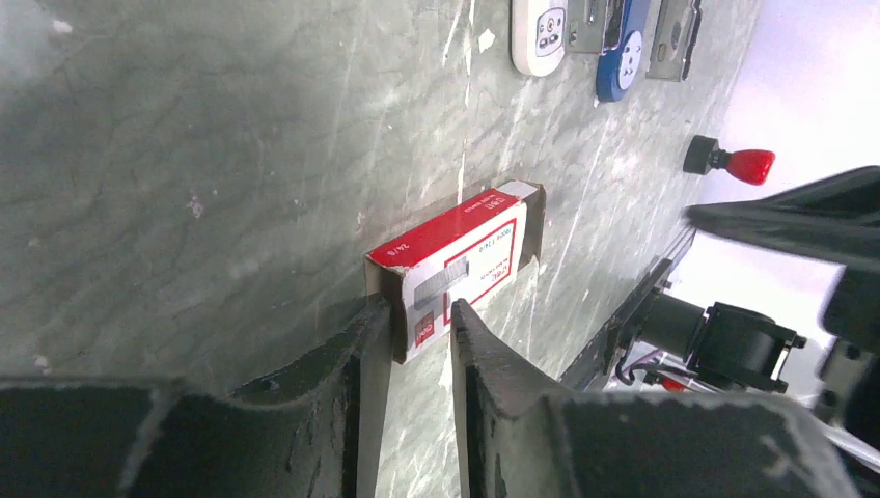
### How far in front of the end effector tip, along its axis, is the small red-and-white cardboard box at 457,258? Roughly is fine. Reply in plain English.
Ignoring sideways offset, the small red-and-white cardboard box at 457,258 is ahead of the fingertips along the gripper's pointing direction by 1 centimeter.

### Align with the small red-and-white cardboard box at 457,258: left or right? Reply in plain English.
Compared with the jaws, the small red-and-white cardboard box at 457,258 is off to the right.

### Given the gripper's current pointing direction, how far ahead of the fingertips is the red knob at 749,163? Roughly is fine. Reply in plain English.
Along the gripper's pointing direction, the red knob at 749,163 lies ahead of the fingertips by 27 centimeters.

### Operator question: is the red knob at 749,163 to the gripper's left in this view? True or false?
false

